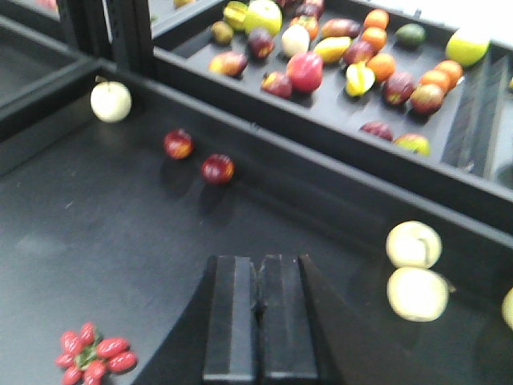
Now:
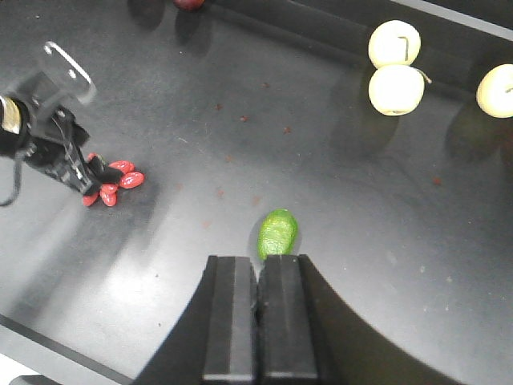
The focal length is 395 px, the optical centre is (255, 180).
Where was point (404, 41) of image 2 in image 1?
[423, 243]
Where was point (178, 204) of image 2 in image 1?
out of view
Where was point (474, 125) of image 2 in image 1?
[502, 342]
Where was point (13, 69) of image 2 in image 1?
[35, 220]
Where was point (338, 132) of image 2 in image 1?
hidden
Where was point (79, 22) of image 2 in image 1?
[112, 183]
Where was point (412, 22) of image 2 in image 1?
[430, 224]
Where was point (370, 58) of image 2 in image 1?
[388, 256]
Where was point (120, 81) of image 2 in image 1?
[136, 245]
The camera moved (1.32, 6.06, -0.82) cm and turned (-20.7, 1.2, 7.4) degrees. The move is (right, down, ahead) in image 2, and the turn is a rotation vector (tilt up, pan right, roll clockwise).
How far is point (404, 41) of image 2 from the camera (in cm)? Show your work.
In image 1: (423, 243)
Lens distortion: small
With the camera's turn undone = (423, 243) rotated by (20.7, -1.2, -7.4) degrees = (414, 77)
Parallax in y = 77 - 41 = 36 px
Pixels from centre = 77 - 180 = -103 px
Depth = (focal length · move down - pixels from centre · move ahead) / parallax = (395 · 6.06 - (-103) · (-0.82)) / 36 = (2393.7 - 84.46) / 36 = 2309.24 / 36 = 64.1 cm
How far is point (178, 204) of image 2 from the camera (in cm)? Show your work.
In image 1: out of view, so can't triangulate
Estimated depth ≈ 58.7 cm
